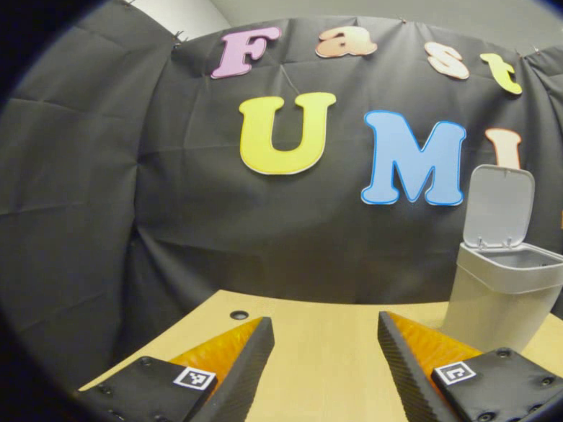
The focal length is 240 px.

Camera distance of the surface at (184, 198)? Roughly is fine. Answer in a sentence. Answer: That's 57 cm.
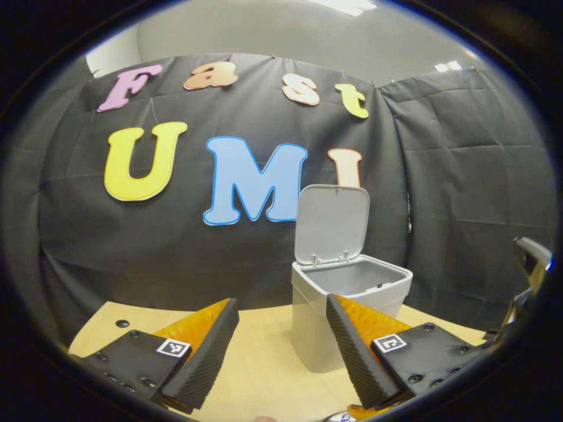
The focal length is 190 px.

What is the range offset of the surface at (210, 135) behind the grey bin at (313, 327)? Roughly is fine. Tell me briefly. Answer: 31 cm, approximately.
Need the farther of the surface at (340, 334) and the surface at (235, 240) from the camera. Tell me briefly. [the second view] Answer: Looks like the surface at (235, 240).
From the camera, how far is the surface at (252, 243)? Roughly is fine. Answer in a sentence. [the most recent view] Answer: I'd say 68 cm.
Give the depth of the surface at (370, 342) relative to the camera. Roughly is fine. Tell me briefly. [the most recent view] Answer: About 7 cm.
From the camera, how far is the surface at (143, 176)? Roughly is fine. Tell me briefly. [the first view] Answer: 60 cm.
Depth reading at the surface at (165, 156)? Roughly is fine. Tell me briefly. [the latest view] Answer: Estimated at 56 cm.
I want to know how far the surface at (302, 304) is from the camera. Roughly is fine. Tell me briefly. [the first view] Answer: 50 cm or so.
